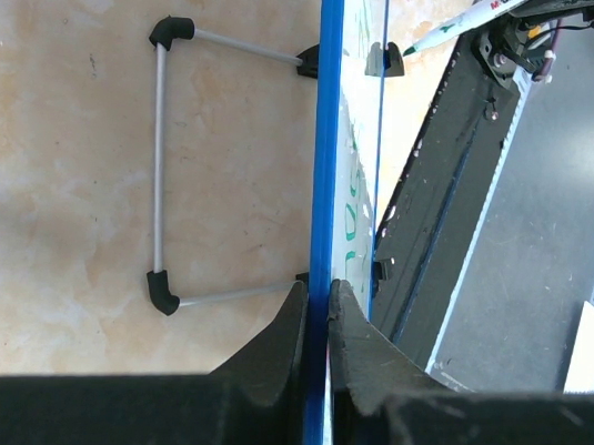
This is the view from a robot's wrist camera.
The side offset from the fingertips to the marker @ (454, 24) works out to 4.5 inches right.
The approach depth from the fingertips to the marker @ (454, 24) is about 12.3 inches.
